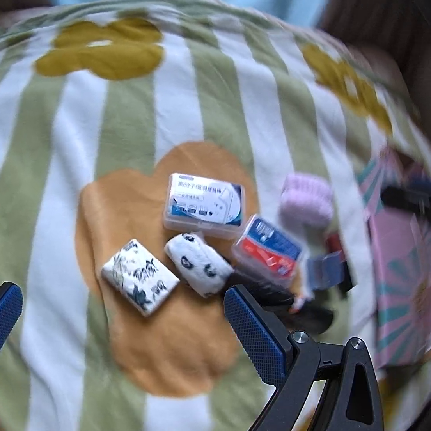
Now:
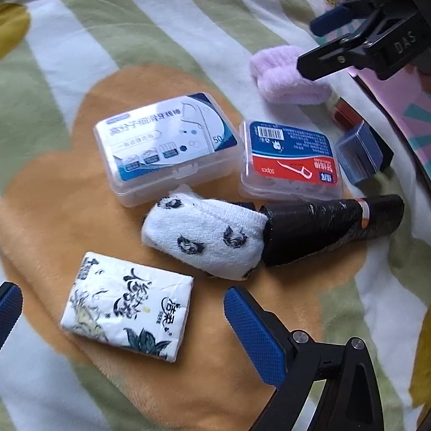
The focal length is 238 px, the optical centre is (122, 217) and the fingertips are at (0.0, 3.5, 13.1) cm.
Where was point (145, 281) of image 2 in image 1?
[155, 268]
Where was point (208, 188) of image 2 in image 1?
[213, 241]
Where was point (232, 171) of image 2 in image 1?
[231, 238]
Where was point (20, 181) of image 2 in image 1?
[111, 177]
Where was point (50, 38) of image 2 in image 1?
[171, 85]
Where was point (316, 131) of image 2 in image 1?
[296, 243]
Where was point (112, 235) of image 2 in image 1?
[150, 237]
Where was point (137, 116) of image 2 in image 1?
[197, 182]
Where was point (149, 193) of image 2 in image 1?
[181, 226]
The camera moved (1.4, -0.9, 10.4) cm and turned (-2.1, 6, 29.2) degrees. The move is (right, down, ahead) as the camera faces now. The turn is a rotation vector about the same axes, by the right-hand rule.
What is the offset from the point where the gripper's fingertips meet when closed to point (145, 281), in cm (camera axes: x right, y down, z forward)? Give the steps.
In image 1: (155, 268)
Lens distortion: small
With the camera's turn undone = (155, 268) rotated by (2.1, -6, -29.2) degrees = (149, 243)
Shift in y = 243 - 281 = -38 px
Pixels from centre = 243 - 217 = 26 px
Depth = (focal length * move down - pixels from centre * move ahead) / shift = (238 * (-0.9) - 26 * 10.4) / (-38) = (-214.2 - 270.4) / (-38) = -484.6 / (-38) = 12.8 cm
Right of the camera = (x - centre x) * depth / focal length = (145 - 122) * 12.8 / 238 = 1.2 cm
Down from the camera = (y - centre y) * depth / focal length = (281 - 217) * 12.8 / 238 = 3.4 cm
Offset = (right, down, depth) - fingertips = (1.2, 3.4, 12.8) - (0.0, 3.5, 13.1) = (1.2, -0.1, -0.3) cm
Would the fingertips close on that exact spot? yes
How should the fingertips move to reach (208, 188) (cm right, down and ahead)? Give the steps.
In image 1: (213, 241)
Lens distortion: too large to triangulate
Estimated depth: about 14.3 cm
Right of the camera: about 5.4 cm
Down from the camera: about -1.8 cm
Offset = (right, down, depth) - fingertips = (5.4, -1.8, 14.3) - (0.0, 3.5, 13.1) = (5.4, -5.3, 1.2) cm
Would the fingertips close on that exact spot? no
